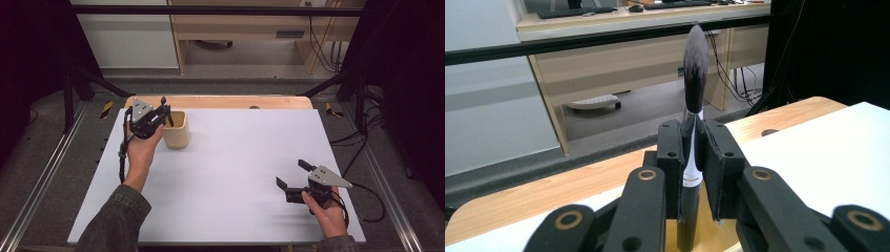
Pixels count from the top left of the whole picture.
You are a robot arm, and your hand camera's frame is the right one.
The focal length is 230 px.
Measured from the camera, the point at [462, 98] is 1.08 meters away.
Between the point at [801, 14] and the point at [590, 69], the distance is 1.20 meters.
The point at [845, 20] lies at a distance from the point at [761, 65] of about 0.69 meters.
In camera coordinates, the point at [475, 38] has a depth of 0.98 meters.
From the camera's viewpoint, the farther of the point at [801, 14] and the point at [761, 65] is the point at [761, 65].
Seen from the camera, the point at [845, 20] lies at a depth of 1.19 meters.
